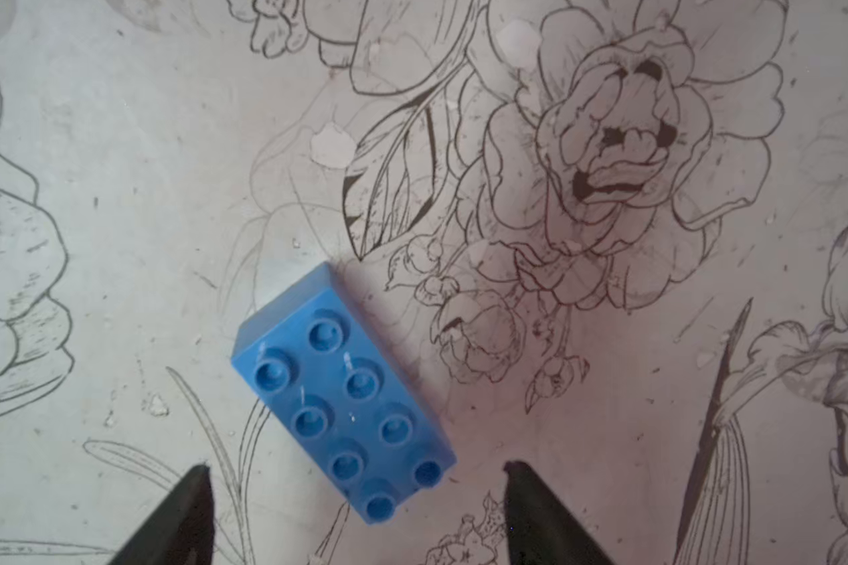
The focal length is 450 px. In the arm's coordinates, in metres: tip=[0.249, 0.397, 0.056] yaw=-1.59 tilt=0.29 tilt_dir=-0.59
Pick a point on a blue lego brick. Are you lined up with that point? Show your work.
Blue lego brick: at (310, 358)
Where the gripper would land: (345, 415)
Error right in the image ≈ -0.009 m
Error up in the image ≈ 0.017 m
Image right, in the arm's axes = (cos(yaw), sin(yaw)) = (cos(-1.59), sin(-1.59)) = (-0.019, -1.000)
Image up, in the arm's axes = (-sin(yaw), cos(yaw)) = (1.000, -0.019)
Move = error right × image right + error up × image up = -0.009 × (-0.019, -1.000) + 0.017 × (1.000, -0.019) = (0.017, 0.009) m
Target = tip + move = (0.249, 0.397) + (0.017, 0.009) = (0.266, 0.406) m
Length of the move = √(0.017² + 0.009²) = 0.019 m
Lined up (within 0.02 m)? 0.019 < 0.02, so yes
